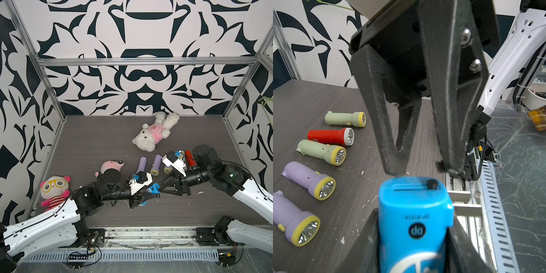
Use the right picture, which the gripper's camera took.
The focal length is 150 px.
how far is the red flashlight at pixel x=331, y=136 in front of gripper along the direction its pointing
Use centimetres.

Approx. 30 cm

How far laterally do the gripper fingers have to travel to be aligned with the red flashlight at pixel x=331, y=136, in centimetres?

Left by 21 cm

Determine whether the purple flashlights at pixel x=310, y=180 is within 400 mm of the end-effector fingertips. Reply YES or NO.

YES

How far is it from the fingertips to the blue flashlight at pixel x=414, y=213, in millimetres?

Approx. 32 mm

